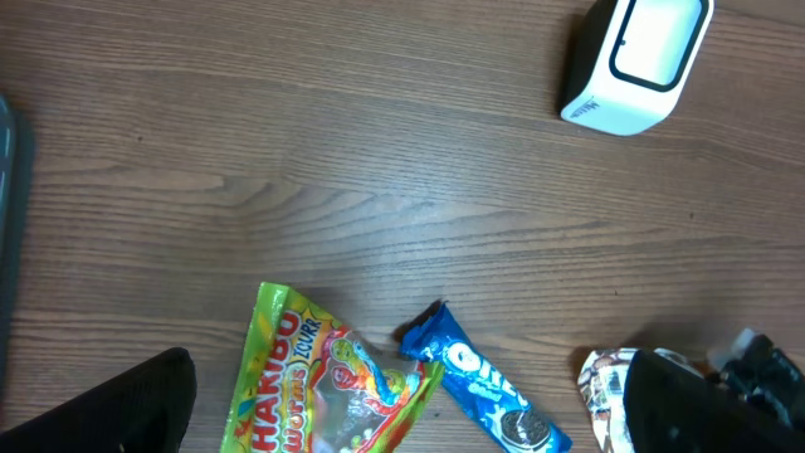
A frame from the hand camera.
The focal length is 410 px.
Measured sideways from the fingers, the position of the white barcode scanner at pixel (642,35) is 0.202 metres to the right.
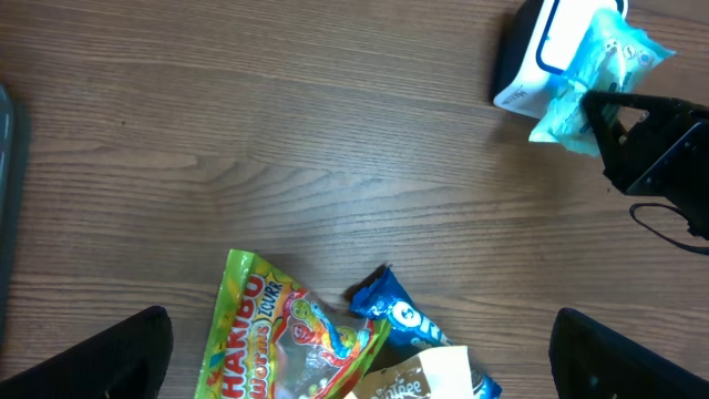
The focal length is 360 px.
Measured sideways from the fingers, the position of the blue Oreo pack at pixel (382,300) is 0.026 metres to the right.
